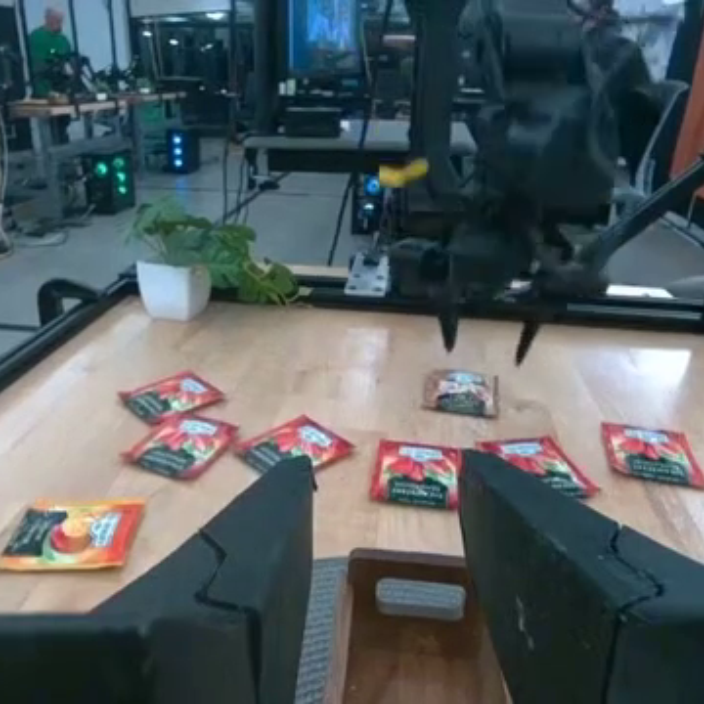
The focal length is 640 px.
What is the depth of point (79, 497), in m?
0.434
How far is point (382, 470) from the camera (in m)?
0.470
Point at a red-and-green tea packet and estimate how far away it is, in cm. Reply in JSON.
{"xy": [650, 452], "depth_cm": 49.8}
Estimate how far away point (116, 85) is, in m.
4.872
